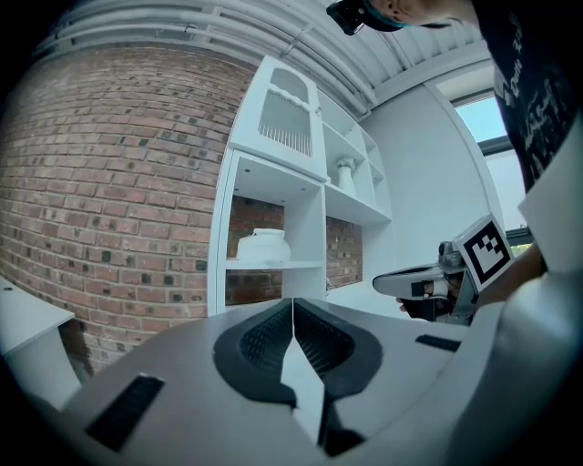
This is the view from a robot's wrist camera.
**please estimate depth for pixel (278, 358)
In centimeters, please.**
7.9 centimeters, roughly.

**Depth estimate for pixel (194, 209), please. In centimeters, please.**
About 46.0 centimeters from the camera.

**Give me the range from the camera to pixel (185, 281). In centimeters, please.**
Maybe 41.4 centimeters.

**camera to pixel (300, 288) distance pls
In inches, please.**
It's 17.5 inches away.

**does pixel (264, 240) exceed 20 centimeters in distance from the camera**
yes

